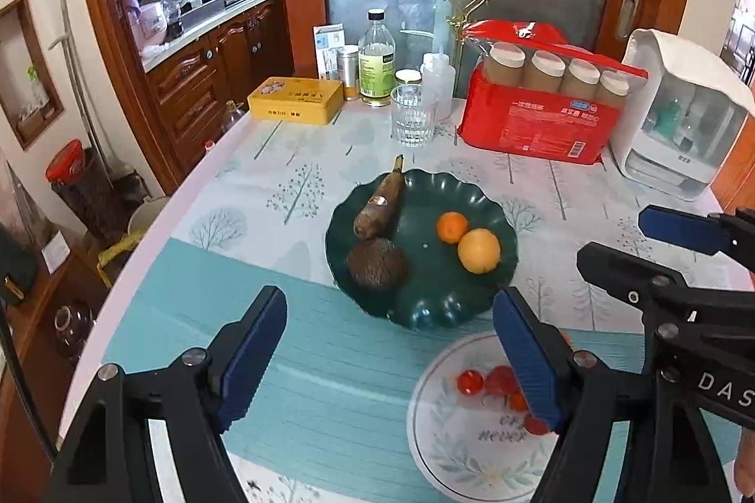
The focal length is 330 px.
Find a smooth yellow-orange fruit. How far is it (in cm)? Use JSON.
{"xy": [478, 248], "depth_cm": 36.7}
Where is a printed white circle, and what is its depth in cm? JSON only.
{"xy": [472, 447], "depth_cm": 25.5}
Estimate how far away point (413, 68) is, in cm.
65.0
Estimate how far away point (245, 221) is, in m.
0.448
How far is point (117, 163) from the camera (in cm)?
112.4
